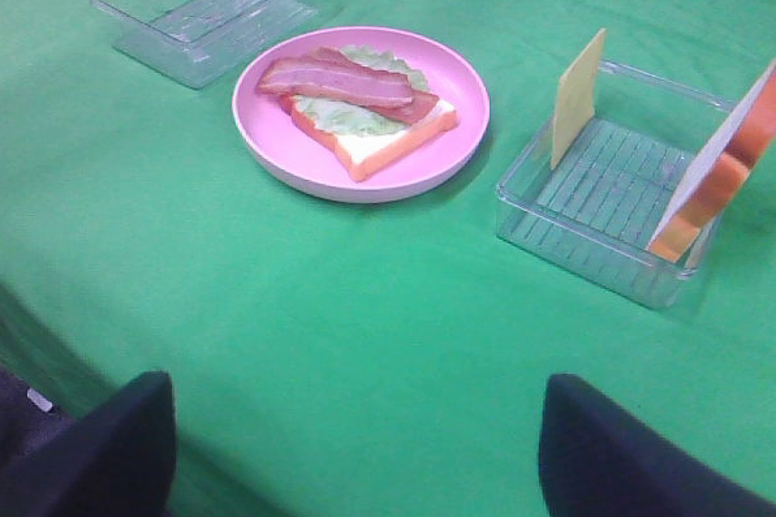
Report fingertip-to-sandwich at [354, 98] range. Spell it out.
forty-two centimetres

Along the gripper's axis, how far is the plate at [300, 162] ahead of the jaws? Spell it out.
thirty-nine centimetres

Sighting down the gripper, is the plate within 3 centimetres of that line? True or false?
false

